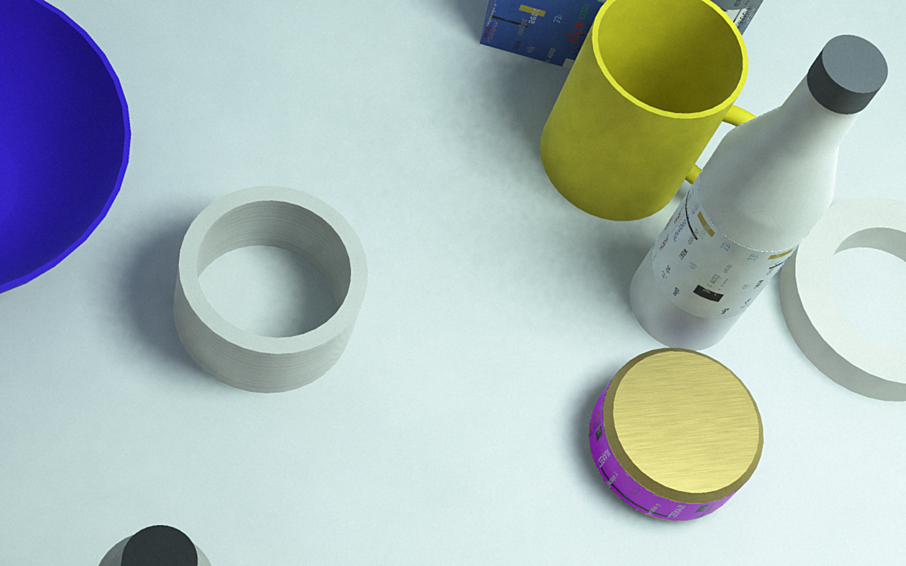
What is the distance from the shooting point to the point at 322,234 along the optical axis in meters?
0.857

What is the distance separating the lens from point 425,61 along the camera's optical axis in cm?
96.1

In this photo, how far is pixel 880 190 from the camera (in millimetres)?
986

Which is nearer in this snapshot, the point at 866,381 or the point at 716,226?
the point at 716,226

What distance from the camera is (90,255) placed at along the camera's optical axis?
86.3 centimetres

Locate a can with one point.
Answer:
(675, 434)

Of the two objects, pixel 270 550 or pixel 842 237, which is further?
pixel 842 237

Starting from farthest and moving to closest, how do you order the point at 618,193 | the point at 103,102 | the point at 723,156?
the point at 618,193
the point at 103,102
the point at 723,156

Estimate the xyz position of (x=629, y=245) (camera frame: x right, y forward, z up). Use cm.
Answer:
(9.8, 93.3, 2.1)

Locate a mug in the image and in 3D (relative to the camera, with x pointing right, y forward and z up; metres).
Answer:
(628, 136), at (0.090, 0.868, 0.075)

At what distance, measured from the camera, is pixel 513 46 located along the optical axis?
97.0cm

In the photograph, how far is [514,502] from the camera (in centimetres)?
84.9

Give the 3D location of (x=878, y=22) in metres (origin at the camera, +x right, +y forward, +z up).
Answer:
(0.264, 1.045, 0.162)

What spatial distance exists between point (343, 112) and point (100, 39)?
139mm

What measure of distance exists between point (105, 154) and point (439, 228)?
7.18 inches

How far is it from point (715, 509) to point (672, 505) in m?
0.031

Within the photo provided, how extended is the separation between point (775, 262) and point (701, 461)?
106 mm

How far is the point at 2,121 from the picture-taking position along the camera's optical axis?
0.882m

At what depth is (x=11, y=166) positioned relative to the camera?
873 millimetres
